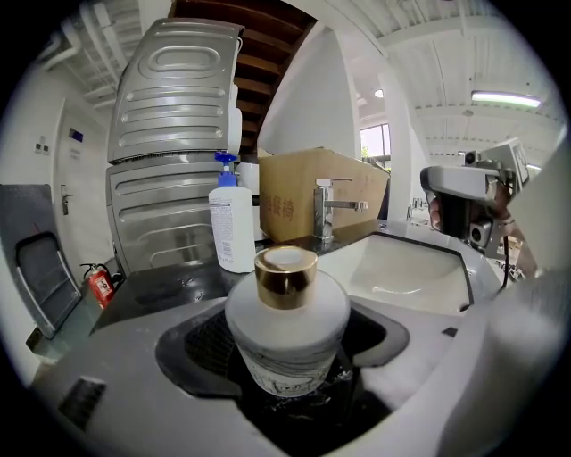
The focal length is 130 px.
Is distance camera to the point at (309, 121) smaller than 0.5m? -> no
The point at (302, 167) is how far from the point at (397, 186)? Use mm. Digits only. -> 1422
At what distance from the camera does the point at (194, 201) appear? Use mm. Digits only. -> 440
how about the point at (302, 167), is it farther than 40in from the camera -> no
